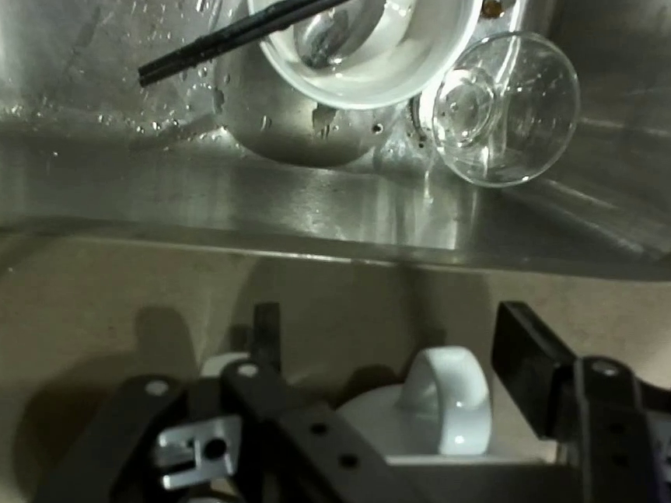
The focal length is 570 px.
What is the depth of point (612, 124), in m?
0.279
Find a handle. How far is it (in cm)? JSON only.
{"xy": [446, 391], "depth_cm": 16.5}
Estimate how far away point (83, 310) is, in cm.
19.0
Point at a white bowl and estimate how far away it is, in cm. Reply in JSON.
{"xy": [412, 49], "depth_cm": 31.8}
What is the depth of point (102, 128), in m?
0.346
